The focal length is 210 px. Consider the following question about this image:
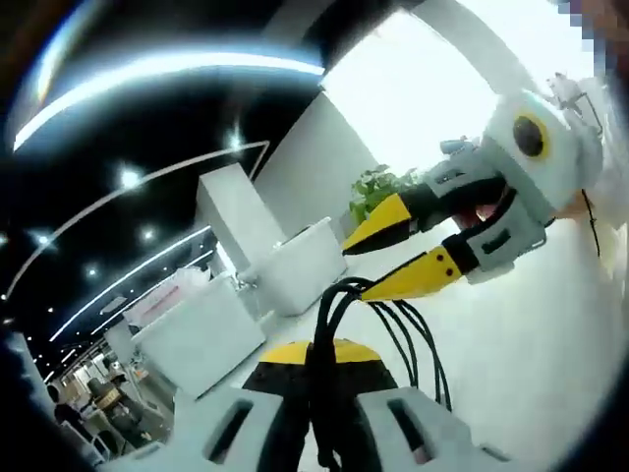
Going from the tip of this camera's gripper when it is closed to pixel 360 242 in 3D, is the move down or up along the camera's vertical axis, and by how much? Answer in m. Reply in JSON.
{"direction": "up", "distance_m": 0.048}

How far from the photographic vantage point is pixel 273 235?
3.07 meters

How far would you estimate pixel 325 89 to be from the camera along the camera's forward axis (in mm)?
2420

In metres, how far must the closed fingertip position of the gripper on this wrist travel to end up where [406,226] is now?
0.09

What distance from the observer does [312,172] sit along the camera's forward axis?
128.72 inches

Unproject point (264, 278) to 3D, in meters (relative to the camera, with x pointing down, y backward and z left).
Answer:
(0.135, -0.682, 0.193)

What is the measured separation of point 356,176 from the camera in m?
2.79

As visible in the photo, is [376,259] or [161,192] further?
[161,192]

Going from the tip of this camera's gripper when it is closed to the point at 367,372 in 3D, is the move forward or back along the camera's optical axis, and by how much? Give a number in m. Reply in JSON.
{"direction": "back", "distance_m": 0.057}

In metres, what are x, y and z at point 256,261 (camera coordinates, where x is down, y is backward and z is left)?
(0.301, -2.765, 0.906)

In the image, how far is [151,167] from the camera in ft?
6.42

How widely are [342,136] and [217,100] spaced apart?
174.6 centimetres

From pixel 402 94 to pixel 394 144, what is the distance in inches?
25.68

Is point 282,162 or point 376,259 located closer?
point 376,259

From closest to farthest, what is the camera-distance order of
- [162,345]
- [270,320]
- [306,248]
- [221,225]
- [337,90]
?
[162,345] < [306,248] < [270,320] < [337,90] < [221,225]

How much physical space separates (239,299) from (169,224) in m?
3.96

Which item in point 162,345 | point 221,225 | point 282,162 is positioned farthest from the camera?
point 282,162

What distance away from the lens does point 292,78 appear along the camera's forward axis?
213.7 cm

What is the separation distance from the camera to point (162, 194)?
256.7 centimetres

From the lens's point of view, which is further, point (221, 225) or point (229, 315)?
point (221, 225)

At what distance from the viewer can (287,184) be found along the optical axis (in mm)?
3774

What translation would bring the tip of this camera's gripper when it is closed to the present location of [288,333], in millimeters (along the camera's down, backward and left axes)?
(257, -496, 105)

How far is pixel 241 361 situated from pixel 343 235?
2.99m

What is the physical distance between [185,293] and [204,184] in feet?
9.01

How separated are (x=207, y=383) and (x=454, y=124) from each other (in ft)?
9.02

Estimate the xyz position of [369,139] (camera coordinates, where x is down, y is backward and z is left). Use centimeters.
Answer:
(-130.4, -242.6, -62.1)

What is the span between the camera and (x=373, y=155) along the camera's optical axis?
8.180 ft
